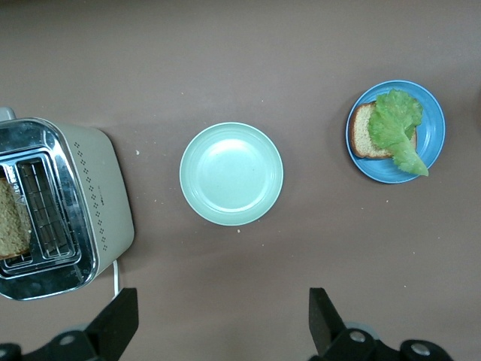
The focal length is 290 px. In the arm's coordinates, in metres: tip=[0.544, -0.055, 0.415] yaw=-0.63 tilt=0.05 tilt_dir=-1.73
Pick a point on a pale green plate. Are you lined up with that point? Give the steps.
Pale green plate: pixel (231, 174)
Spot straight below the gripper: (233, 187)
Gap right in the image ≈ -0.002 m
Gap up in the image ≈ 0.027 m
Image right, in the arm's axes = (cos(yaw), sin(yaw)) = (cos(-0.63), sin(-0.63)) = (0.808, -0.589)
Image up, in the arm's axes = (-sin(yaw), cos(yaw)) = (0.589, 0.808)
Move = gap right × image right + gap up × image up = -0.002 × (0.808, -0.589) + 0.027 × (0.589, 0.808) = (0.014, 0.023) m
Goal = tip + move = (0.544, -0.055) + (0.014, 0.023) = (0.558, -0.032) m
Distance to move = √(0.014² + 0.023²) = 0.027 m
Lined up (within 0.02 m)? 0.027 ≥ 0.02, so no
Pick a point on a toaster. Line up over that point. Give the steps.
Toaster: pixel (101, 203)
Spot straight below the gripper: (233, 187)
Gap right in the image ≈ -0.204 m
Gap up in the image ≈ -0.002 m
Image right, in the arm's axes = (cos(yaw), sin(yaw)) = (cos(-0.63), sin(-0.63)) = (0.808, -0.589)
Image up, in the arm's axes = (-sin(yaw), cos(yaw)) = (0.589, 0.808)
Move = gap right × image right + gap up × image up = -0.204 × (0.808, -0.589) + (-0.002) × (0.589, 0.808) = (-0.166, 0.119) m
Goal = tip + move = (0.544, -0.055) + (-0.166, 0.119) = (0.378, 0.064) m
Distance to move = √((-0.166)² + 0.119²) = 0.204 m
Lined up to begin with (within 0.02 m)? 0.204 ≥ 0.02, so no
